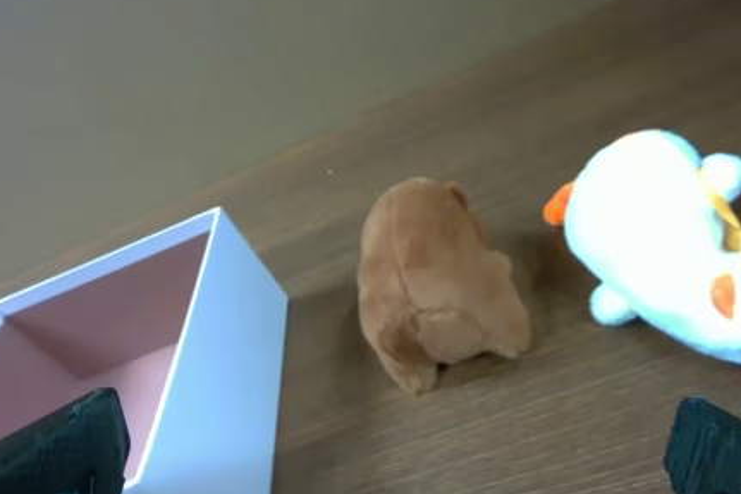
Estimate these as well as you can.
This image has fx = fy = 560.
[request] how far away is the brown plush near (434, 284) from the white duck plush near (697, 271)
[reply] approx. 114 millimetres
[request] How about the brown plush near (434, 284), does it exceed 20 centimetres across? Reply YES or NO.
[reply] NO
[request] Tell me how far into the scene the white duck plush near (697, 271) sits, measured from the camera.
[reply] approx. 238 millimetres
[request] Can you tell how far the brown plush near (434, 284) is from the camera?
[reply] approx. 260 millimetres
